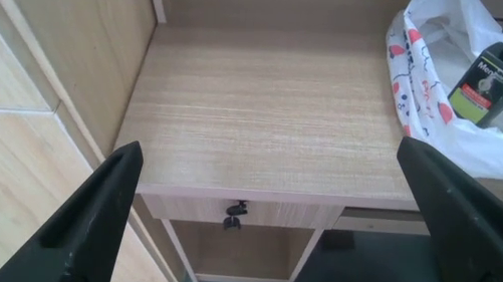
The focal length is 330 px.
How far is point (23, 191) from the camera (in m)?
0.463
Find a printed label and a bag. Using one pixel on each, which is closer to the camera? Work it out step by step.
Printed label: at (486, 83), depth ≈ 41.2 cm
Bag: at (442, 32), depth ≈ 54.2 cm
Comparison: 41.2 < 54.2
Answer: printed label
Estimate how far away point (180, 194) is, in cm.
40.8
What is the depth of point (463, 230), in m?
0.092
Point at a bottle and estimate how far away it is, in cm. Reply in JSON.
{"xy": [502, 72], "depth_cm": 39.1}
